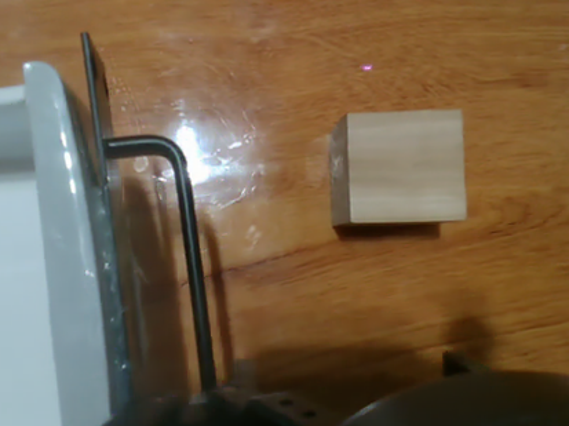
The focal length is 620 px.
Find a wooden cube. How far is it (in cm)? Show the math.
Pixel: (396, 149)
Opposite edges: (332, 170), (464, 165)
Size in pixels = sqrt((464 - 332)**2 + (170 - 165)**2) = 132 px
Physical size ~ 7.0 cm
Depth = focal length * physical size / size in pixels = 620 * 7.0 / 132 = 32.9 cm
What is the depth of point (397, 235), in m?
0.381
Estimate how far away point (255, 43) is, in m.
0.382
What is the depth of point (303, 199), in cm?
38.0
